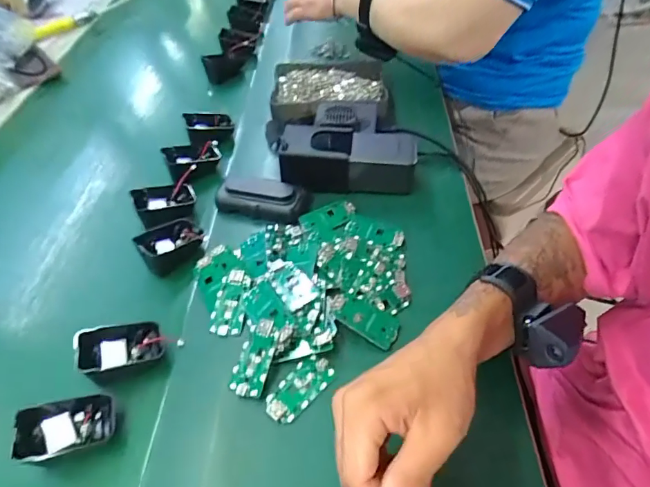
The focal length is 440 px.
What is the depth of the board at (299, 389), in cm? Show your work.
Opposite edges: (327, 359), (270, 418)
True size ≈ 6.9 cm
Size in the image = √((327 - 270)² + (418 - 359)²) = 82 px
Depth = focal length × true size / size in the image = 440 × 6.9 / 82 = 37.0 cm
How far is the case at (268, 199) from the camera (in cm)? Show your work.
Opposite edges: (217, 190), (308, 208)
True size ≈ 10.7 cm
Size in the image = √((308 - 217)² + (208 - 190)²) = 93 px
Depth = focal length × true size / size in the image = 440 × 10.7 / 93 = 50.6 cm
